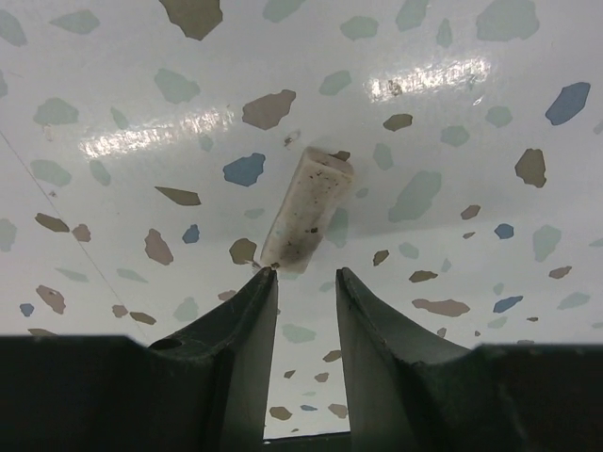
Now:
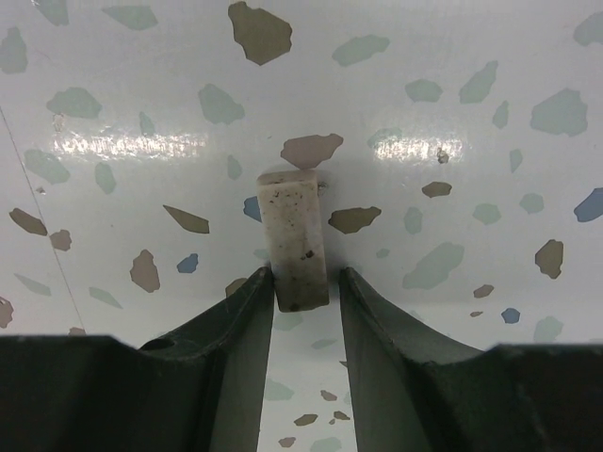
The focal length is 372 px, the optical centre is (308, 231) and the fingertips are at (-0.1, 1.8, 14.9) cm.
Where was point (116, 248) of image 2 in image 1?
[127, 231]
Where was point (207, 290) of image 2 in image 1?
[213, 254]
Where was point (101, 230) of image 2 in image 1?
[110, 218]
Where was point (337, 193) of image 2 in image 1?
[304, 145]
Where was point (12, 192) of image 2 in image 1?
[31, 200]
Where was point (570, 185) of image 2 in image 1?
[535, 90]
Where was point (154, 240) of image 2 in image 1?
[157, 219]
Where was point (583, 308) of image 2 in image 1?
[578, 211]
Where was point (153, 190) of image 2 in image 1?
[142, 175]
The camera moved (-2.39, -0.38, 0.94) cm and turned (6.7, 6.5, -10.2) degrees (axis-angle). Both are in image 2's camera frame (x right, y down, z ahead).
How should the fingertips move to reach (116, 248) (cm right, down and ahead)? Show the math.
Same point in image 1: (127, 231)
Lens distortion: small
Without the rotation = (127, 231) rotated by (-6.7, -6.5, 10.2) degrees = (70, 238)
Parallax in x = 70 - 116 = -46 px
Pixels from centre = 70 - 308 = -238 px
Depth = (focal length * move right - pixels from centre * move ahead) / parallax = (372 * (-2.39) - (-238) * 0.94) / (-46) = (-889.08 - (-223.72)) / (-46) = -665.36 / (-46) = 14.5 cm
Right of the camera = (x - centre x) * depth / focal length = (116 - 308) * 14.5 / 372 = -7.5 cm
Down from the camera = (y - centre y) * depth / focal length = (248 - 231) * 14.5 / 372 = 0.7 cm
Offset = (right, down, depth) - fingertips = (-7.5, 0.7, 14.5) - (-0.1, 1.8, 14.9) = (-7.4, -1.1, -0.4) cm
Would the fingertips close on that exact spot? no
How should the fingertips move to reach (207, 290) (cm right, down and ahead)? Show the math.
Same point in image 1: (213, 254)
Lens distortion: small
Without the rotation = (213, 254) rotated by (-6.7, -6.5, 10.2) degrees = (159, 278)
Parallax in x = 159 - 207 = -48 px
Pixels from centre = 159 - 308 = -149 px
Depth = (focal length * move right - pixels from centre * move ahead) / parallax = (372 * (-2.39) - (-149) * 0.94) / (-48) = (-889.08 - (-140.06)) / (-48) = -749.02 / (-48) = 15.6 cm
Right of the camera = (x - centre x) * depth / focal length = (207 - 308) * 15.6 / 372 = -4.2 cm
Down from the camera = (y - centre y) * depth / focal length = (290 - 231) * 15.6 / 372 = 2.5 cm
Offset = (right, down, depth) - fingertips = (-4.2, 2.5, 15.6) - (-0.1, 1.8, 14.9) = (-4.1, 0.7, 0.7) cm
Would the fingertips close on that exact spot? maybe
